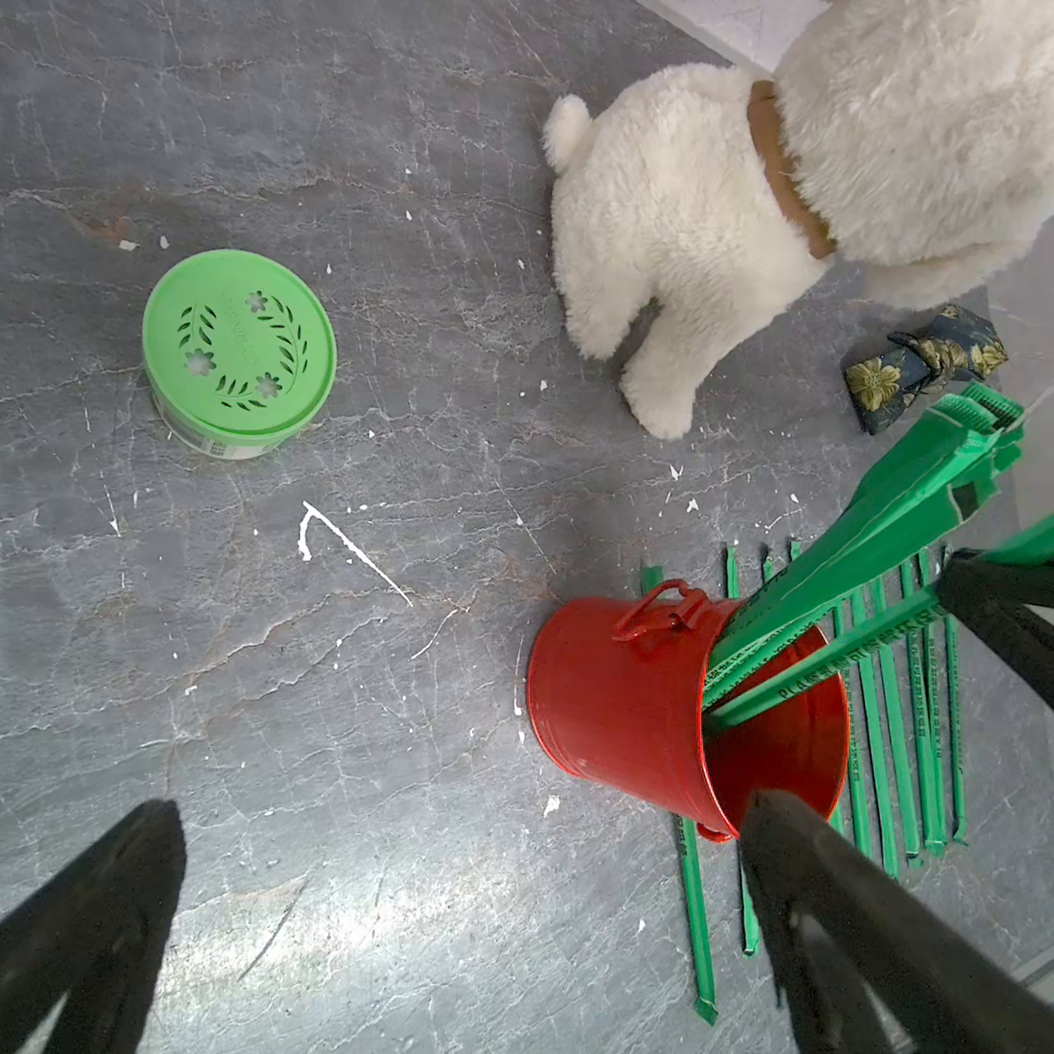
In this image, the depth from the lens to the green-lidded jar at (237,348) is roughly 22 centimetres.
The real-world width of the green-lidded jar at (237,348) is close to 7 centimetres.
